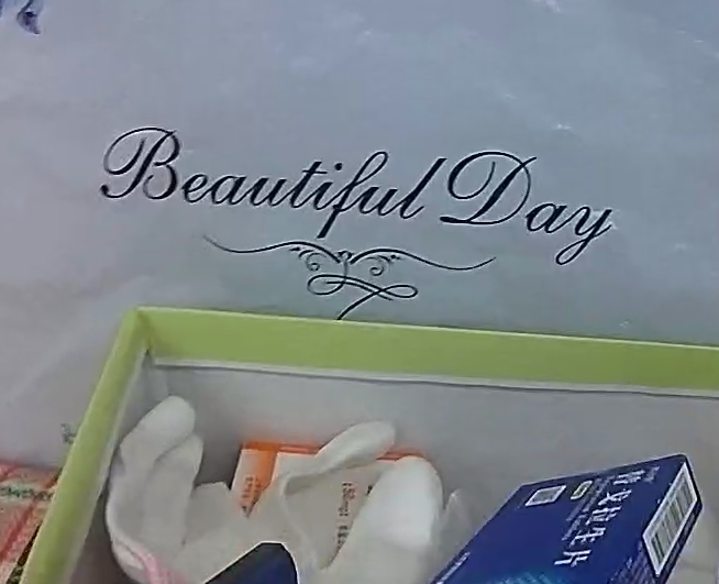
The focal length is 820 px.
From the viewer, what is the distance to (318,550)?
0.759 feet

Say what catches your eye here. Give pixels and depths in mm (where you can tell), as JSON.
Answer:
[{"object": "green-rimmed box", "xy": [518, 351], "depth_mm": 266}, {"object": "white gloves", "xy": [408, 509], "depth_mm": 237}, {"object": "floral bag", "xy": [398, 85], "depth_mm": 250}, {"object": "orange packet", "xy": [269, 464]}]

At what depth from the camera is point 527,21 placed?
0.237 m

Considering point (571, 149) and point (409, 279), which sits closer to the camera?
point (571, 149)

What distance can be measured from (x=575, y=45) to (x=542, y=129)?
29 millimetres

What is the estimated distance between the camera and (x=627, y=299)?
0.895 feet

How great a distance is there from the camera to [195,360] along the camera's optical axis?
270 millimetres

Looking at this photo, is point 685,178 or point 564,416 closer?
point 685,178

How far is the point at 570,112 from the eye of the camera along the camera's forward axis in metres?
0.248

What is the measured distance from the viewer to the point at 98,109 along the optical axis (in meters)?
0.262

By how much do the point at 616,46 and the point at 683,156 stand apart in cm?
4.3

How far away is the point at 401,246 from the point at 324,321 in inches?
1.43

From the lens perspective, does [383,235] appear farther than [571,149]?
Yes

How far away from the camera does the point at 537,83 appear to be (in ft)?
0.804

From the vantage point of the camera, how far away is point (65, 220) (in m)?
0.282

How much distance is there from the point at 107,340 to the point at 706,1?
24.3 cm

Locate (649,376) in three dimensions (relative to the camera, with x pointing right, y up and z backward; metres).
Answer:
(0.099, -0.029, -0.268)

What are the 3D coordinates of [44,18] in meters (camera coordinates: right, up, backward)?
(-0.108, 0.091, -0.250)
